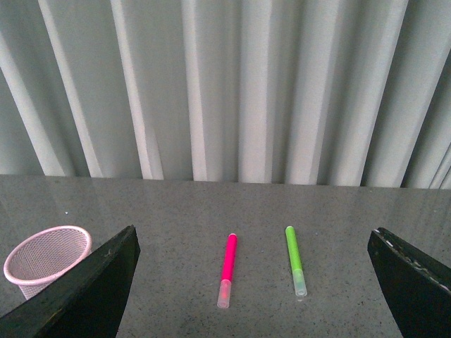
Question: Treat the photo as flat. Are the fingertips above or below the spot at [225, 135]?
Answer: below

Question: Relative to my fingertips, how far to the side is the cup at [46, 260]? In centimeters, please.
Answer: left: 23.8 cm

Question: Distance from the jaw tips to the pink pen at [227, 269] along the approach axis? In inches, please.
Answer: roughly 8.3 in

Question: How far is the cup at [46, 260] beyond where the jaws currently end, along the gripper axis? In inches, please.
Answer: roughly 6.9 in

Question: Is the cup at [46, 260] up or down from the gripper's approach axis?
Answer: down

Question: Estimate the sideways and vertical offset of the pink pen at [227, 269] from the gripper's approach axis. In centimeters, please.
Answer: left: 0.7 cm and down: 26.1 cm

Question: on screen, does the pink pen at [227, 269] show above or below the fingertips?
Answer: below

